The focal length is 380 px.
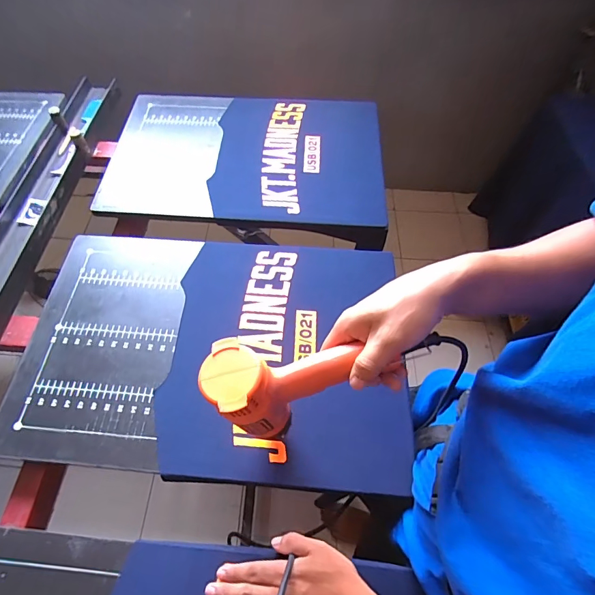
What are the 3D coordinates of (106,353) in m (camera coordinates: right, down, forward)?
(-0.306, 0.088, 0.580)

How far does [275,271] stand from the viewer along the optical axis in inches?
26.95

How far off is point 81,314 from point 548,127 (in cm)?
119.2

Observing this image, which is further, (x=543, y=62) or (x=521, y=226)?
(x=543, y=62)

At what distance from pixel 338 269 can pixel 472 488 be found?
416mm

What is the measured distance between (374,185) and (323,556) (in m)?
0.680

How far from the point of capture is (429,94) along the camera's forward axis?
1599 mm

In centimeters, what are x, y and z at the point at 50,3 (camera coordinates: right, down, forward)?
(-92.8, -110.0, 133.7)

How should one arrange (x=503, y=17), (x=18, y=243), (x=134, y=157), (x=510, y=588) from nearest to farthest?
(x=510, y=588) → (x=18, y=243) → (x=134, y=157) → (x=503, y=17)

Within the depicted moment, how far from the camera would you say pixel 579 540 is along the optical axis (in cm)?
25.9

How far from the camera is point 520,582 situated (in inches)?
11.93

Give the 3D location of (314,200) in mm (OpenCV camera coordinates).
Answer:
(32, -202, 793)

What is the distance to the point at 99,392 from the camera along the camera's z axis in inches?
21.51

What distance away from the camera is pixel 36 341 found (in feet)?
1.899

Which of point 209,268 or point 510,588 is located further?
point 209,268

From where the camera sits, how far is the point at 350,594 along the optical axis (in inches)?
15.98

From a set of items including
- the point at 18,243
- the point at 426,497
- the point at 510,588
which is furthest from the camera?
the point at 18,243

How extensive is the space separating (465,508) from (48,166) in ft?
3.199

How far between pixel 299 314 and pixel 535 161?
88.1cm

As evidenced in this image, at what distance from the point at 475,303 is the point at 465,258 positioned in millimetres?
45

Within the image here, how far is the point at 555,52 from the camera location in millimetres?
1365

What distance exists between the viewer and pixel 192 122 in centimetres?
92.8

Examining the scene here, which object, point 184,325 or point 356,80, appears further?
point 356,80
